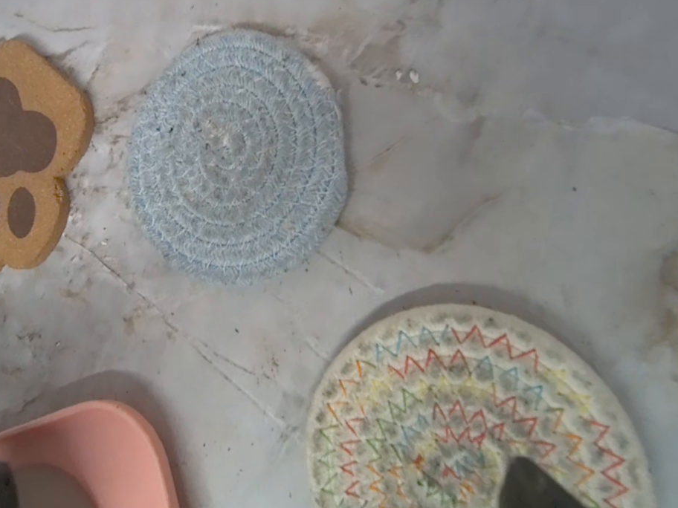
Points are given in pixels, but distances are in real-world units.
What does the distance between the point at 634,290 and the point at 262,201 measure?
13.2 centimetres

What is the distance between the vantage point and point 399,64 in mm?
199

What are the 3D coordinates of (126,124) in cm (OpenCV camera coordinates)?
(-10.6, -6.0, 23.1)

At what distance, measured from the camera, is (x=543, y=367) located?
0.179 metres

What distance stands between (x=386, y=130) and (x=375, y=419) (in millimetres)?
101

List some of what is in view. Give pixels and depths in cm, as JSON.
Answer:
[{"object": "patterned coaster", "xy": [443, 415], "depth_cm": 18.8}]

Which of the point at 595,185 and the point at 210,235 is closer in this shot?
the point at 595,185

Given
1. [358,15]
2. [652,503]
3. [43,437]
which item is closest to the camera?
[652,503]

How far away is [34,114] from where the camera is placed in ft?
0.774

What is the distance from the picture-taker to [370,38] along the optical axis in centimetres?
20.2

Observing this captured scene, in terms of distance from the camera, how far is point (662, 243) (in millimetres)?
178

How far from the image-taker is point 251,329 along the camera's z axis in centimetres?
21.2

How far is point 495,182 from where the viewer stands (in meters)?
0.190

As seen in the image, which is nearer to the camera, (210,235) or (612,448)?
(612,448)

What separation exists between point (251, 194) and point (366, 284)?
0.059 metres

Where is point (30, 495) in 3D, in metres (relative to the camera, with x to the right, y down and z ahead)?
(-0.131, 0.095, 0.203)

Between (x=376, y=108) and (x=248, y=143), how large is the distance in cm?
5.5

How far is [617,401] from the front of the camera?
0.175 metres
